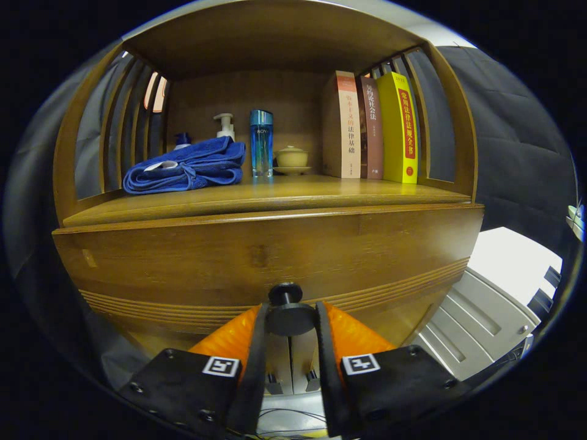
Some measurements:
Q1. is the white pump bottle seen at column 225, row 125 closer than 90 cm to the camera
A1. Yes

Q2. is the folded blue towel seen at column 186, row 166 closer than 50 cm to the camera
A2. Yes

Q3. is the blue bottle seen at column 262, row 143 closer than 100 cm to the camera
A3. Yes

Q4. is the black round knob seen at column 287, row 308 closer than 20 cm to the camera
A4. Yes

Q5. is the small lidded cup seen at column 291, row 157 closer than 75 cm to the camera
A5. Yes

Q6. is point column 139, row 129 closer than 62 cm to the camera
A6. Yes

Q7. Compute the depth of point column 351, row 322 in camera coordinates. (Unit: centimetres)
A7. Approximately 10.4 cm

